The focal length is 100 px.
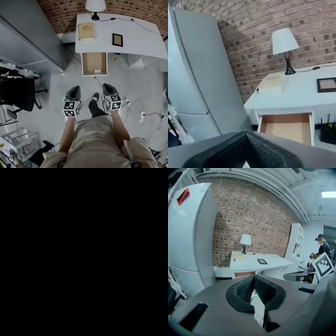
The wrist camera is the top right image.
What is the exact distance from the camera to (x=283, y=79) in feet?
2.12

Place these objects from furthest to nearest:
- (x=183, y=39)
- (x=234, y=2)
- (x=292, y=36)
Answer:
(x=234, y=2) → (x=292, y=36) → (x=183, y=39)

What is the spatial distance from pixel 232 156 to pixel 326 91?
48.4 centimetres

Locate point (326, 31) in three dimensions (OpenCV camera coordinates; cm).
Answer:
(64.7, -45.3, 69.5)

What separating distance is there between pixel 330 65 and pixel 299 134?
0.60m

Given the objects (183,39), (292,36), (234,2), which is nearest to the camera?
(183,39)

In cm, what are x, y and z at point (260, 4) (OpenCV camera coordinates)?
(8.2, -74.3, 79.6)

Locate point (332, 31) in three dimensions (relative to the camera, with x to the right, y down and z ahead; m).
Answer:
(0.698, -0.446, 0.676)

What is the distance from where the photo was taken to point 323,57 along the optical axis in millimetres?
786

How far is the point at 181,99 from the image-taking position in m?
0.73

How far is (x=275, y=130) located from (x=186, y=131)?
1.00m

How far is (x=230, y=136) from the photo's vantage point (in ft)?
0.31

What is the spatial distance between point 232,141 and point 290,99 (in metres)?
0.43

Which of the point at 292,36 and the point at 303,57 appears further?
the point at 303,57

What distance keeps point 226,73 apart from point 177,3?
1.43 m

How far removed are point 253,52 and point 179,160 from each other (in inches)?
40.63

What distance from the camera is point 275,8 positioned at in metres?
0.77

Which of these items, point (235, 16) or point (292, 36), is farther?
point (235, 16)

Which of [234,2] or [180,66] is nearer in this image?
[180,66]

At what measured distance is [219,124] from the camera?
80.1cm

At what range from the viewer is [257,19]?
85.9 cm

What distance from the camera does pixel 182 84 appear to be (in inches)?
25.64

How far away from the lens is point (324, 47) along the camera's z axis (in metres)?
0.75
